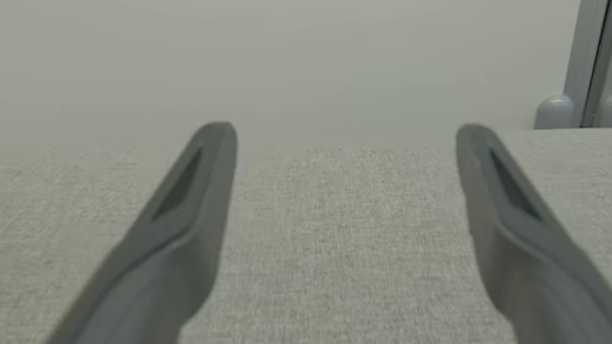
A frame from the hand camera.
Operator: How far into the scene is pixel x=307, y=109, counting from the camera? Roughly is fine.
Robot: 24 inches.
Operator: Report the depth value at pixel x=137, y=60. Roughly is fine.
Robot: 23 inches.
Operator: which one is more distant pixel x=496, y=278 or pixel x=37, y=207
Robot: Pixel x=37, y=207.
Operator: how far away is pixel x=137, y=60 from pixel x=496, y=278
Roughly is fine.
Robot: 22 inches.
